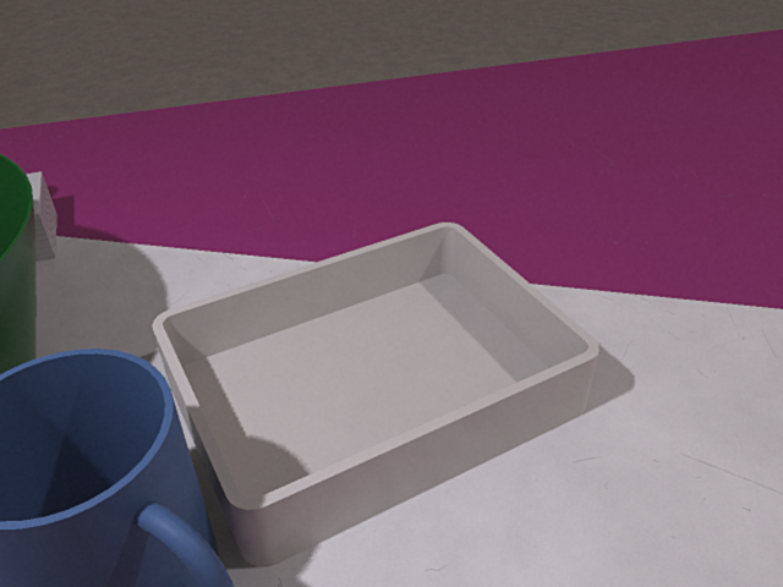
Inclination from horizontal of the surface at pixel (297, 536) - 90°
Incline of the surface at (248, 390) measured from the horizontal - 0°
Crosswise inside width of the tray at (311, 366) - 13.8cm
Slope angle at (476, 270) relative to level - 90°
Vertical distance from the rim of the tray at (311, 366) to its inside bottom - 3.9cm
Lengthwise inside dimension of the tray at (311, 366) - 19.2cm
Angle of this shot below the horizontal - 38°
